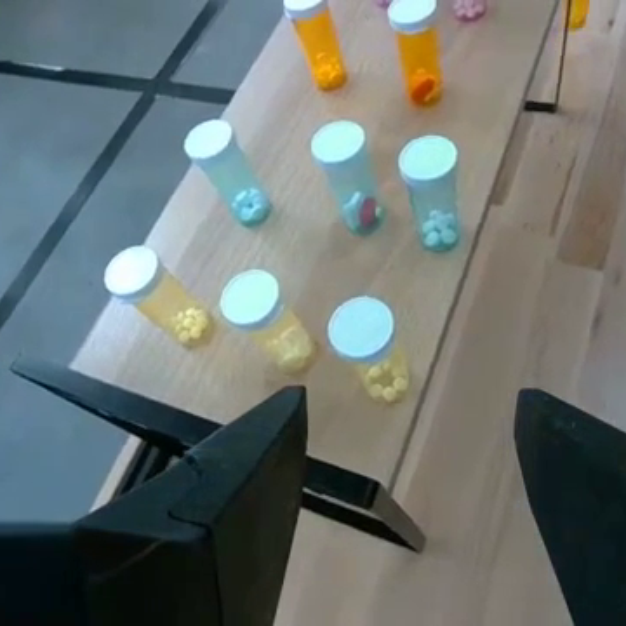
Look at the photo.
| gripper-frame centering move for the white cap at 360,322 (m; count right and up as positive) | -0.014, -0.022 |
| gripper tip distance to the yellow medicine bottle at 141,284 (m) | 0.187 |
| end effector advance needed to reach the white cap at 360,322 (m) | 0.112 |
